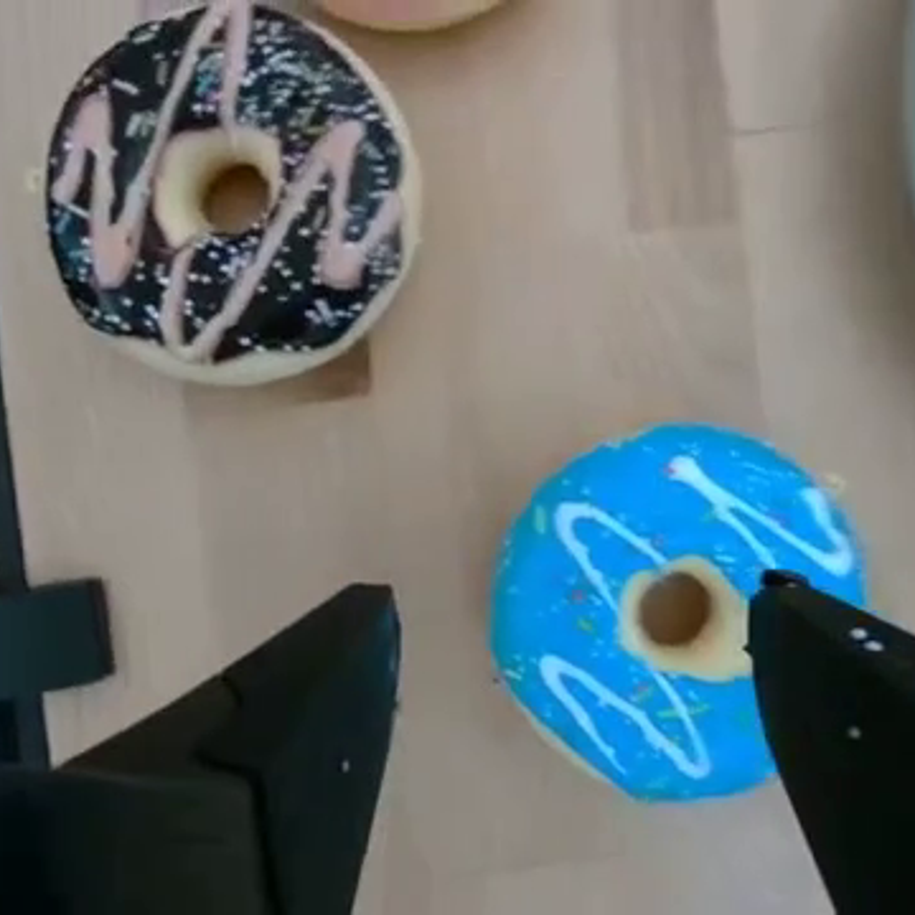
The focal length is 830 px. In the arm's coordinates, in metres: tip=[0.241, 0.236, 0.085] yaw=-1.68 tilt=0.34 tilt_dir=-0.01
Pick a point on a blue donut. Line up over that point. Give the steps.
Blue donut: at (684, 504)
Spot straight below the gripper: (556, 544)
Error right in the image ≈ 0.025 m
Error up in the image ≈ 0.009 m
Image right, in the arm's axes = (cos(yaw), sin(yaw)) = (cos(-1.68), sin(-1.68)) = (-0.109, -0.994)
Image up, in the arm's axes = (-sin(yaw), cos(yaw)) = (0.994, -0.109)
Move = error right · image right + error up · image up = 0.025 · (-0.109, -0.994) + 0.009 · (0.994, -0.109) = (0.006, -0.026) m
Target = tip + move = (0.241, 0.236) + (0.006, -0.026) = (0.247, 0.210) m
Distance to move = √(0.006² + (-0.026)²) = 0.027 m
Lined up to begin with (within 0.02 m)? 0.027 ≥ 0.02, so no
